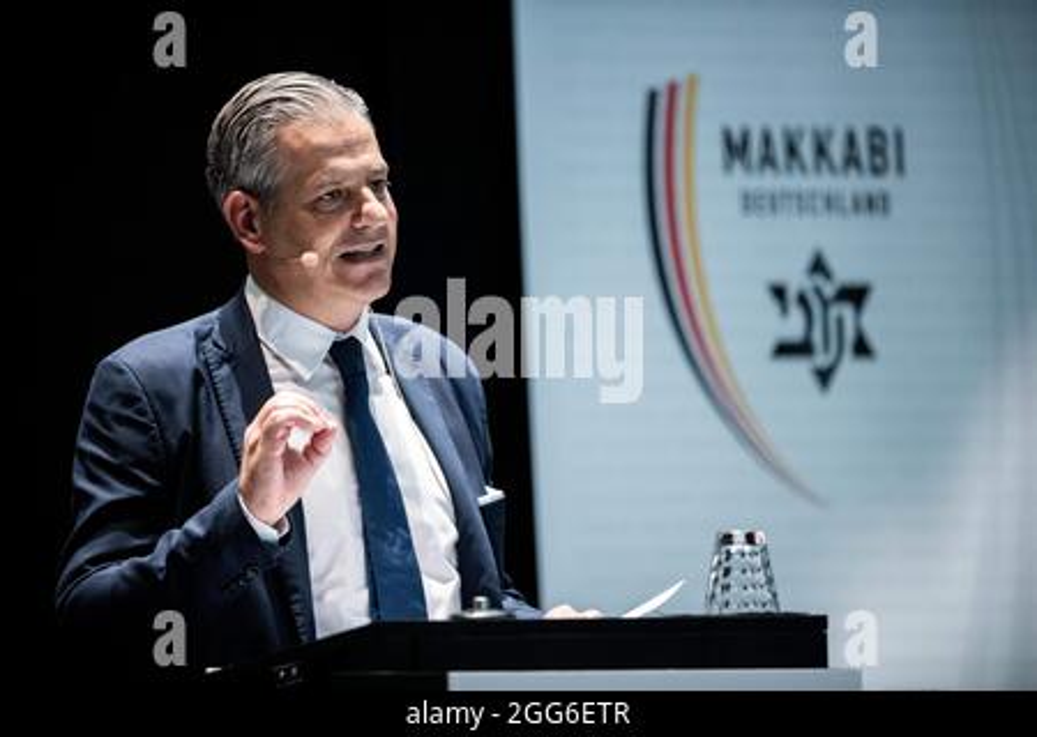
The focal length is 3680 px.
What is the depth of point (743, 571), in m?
4.961
